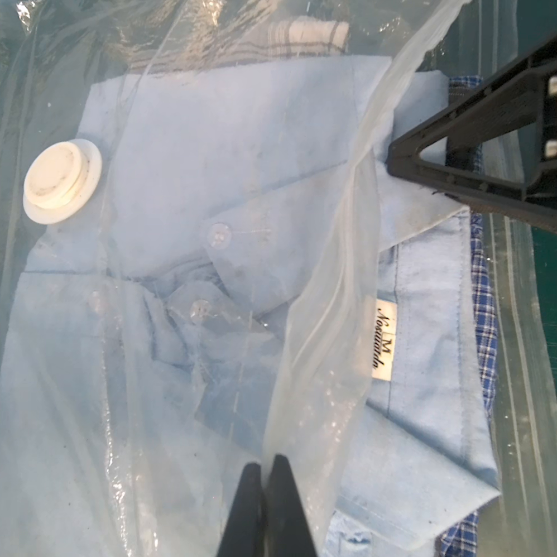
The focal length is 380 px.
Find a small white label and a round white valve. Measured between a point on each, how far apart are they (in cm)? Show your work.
Small white label: at (386, 307), depth ≈ 16.9 cm
Round white valve: at (62, 179), depth ≈ 21.2 cm
Offset in the image plane ≈ 17.9 cm
Depth offset = 21.2 − 16.9 = 4.3 cm
Straight-line distance = √(offset in the image plane² + depth offset²) = √(17.9² + 4.3²) = 18.4 cm
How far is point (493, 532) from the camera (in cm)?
18.3
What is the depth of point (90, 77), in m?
0.29
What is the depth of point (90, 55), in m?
0.29
